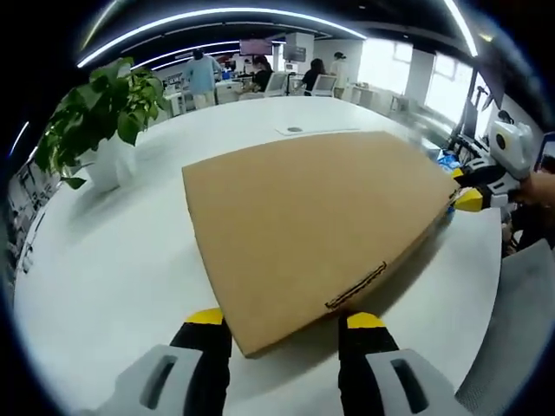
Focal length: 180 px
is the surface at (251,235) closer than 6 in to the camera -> Yes
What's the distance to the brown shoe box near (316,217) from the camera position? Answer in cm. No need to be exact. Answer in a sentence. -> The z-distance from the camera to the brown shoe box near (316,217) is 11 cm.
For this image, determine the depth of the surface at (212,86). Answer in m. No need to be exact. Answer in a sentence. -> From the lens, the surface at (212,86) is about 1.80 m away.
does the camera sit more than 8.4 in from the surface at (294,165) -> No
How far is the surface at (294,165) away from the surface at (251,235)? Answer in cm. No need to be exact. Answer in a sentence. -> In the real scene, the surface at (294,165) and the surface at (251,235) are separated by 7 cm, point to point.
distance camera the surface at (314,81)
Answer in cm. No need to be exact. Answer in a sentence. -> The camera sees the surface at (314,81) at a depth of 214 cm.
